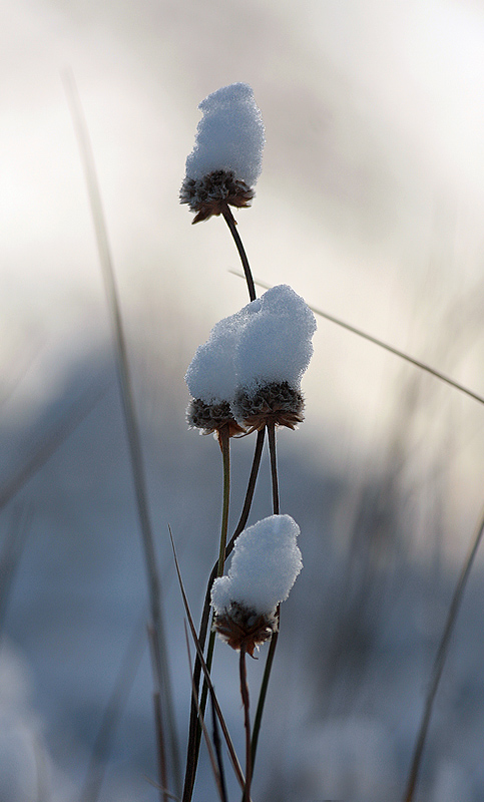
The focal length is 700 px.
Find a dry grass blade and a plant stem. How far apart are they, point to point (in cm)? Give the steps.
Dry grass blade: at (208, 675), depth ≈ 13.2 cm
Plant stem: at (278, 614), depth ≈ 14.0 cm
Difference in the image plane ≈ 1.6 cm
Depth difference = 14.0 - 13.2 = 0.8 cm
Total distance = √(difference in the image plane² + depth difference²) = √(1.6² + 0.8²) = 1.8 cm
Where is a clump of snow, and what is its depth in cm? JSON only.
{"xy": [255, 348], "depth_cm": 15.5}
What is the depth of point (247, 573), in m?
0.14
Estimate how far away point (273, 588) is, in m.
0.14
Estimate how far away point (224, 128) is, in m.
0.17
